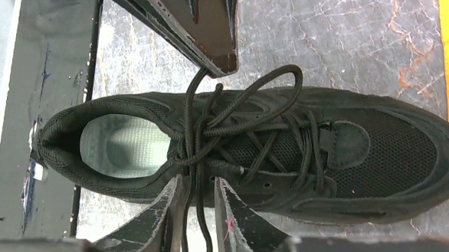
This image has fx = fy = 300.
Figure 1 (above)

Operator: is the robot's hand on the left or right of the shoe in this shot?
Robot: left
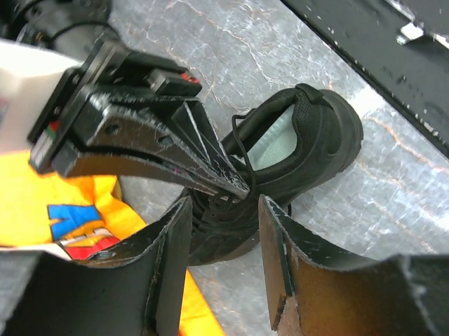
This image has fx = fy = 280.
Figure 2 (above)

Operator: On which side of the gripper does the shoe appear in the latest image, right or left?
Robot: right
